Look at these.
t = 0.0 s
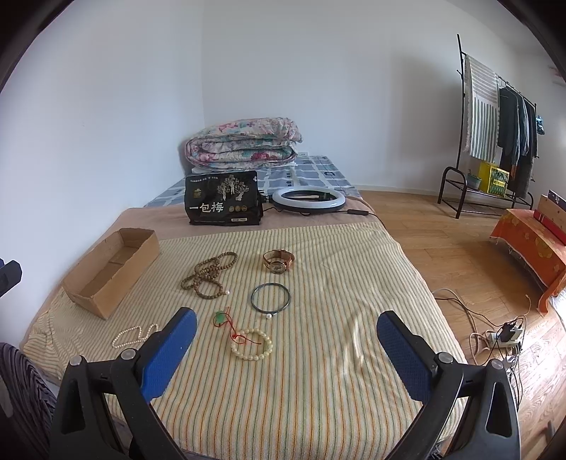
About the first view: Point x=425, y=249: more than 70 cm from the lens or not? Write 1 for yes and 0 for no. 1
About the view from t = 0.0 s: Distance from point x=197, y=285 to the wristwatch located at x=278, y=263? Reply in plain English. It comes to 17.0 cm.
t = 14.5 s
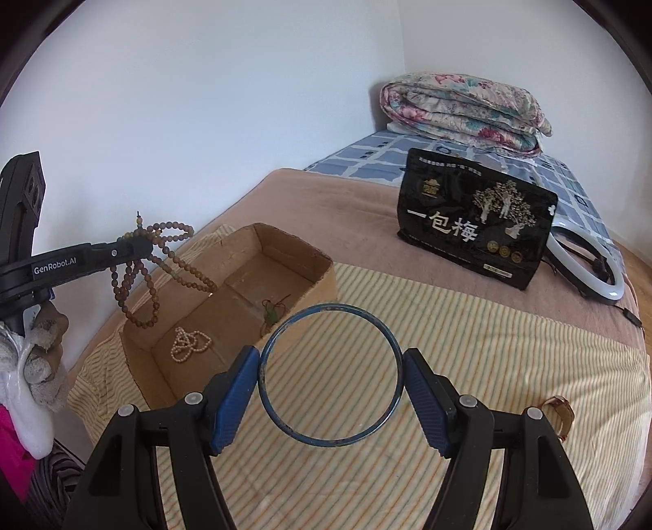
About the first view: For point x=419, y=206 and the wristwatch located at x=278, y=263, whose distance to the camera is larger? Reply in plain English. Looks like point x=419, y=206.
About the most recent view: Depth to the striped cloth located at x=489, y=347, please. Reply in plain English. The striped cloth located at x=489, y=347 sits about 24.5 cm away.
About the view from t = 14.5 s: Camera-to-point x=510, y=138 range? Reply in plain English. Approximately 67.5 cm.
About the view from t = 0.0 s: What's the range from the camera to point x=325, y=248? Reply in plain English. Roughly 49.9 cm from the viewpoint.
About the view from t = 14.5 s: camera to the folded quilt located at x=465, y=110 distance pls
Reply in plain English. Looks like 71.4 cm.
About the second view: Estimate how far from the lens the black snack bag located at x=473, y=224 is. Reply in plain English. Around 30.9 cm.
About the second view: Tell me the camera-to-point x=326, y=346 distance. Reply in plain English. It's roughly 28.0 cm from the lens.
